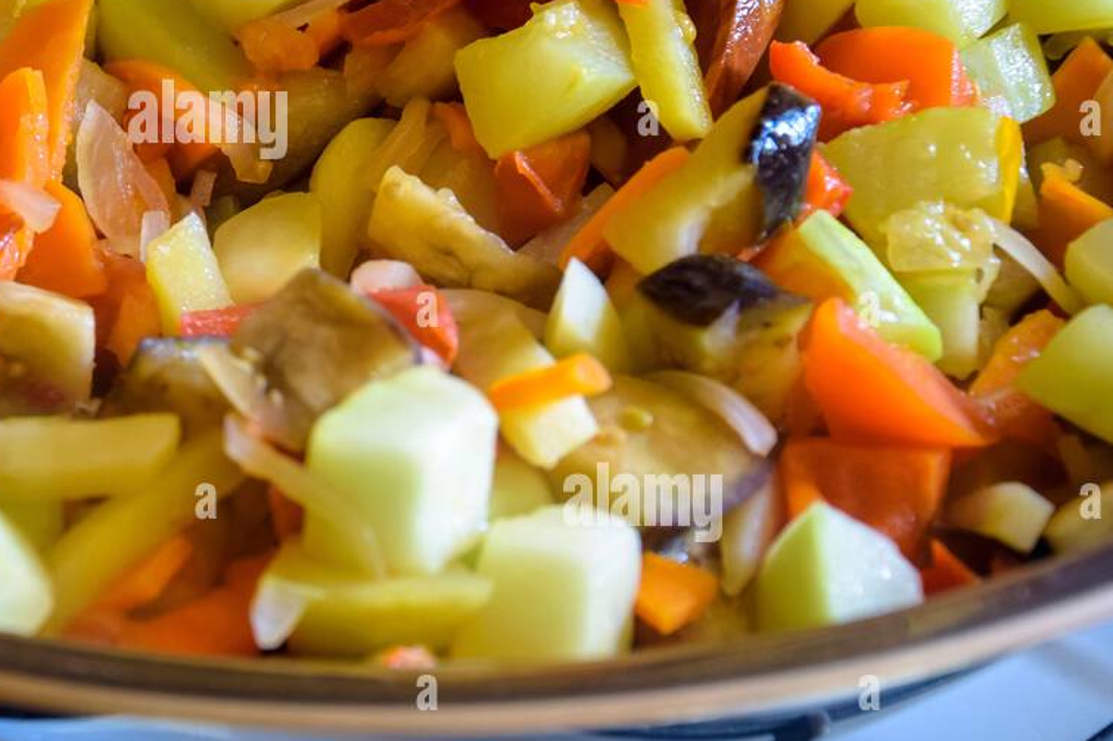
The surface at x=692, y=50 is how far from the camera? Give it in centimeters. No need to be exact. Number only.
41
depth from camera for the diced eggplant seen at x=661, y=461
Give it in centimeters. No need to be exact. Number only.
36
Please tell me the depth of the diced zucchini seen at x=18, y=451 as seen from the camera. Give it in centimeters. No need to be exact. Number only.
36
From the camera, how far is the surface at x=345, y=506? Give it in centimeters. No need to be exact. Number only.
34
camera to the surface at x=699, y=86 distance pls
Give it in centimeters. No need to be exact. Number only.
40
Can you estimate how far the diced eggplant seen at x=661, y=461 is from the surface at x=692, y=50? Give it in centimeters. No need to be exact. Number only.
8
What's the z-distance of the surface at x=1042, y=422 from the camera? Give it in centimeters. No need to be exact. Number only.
38
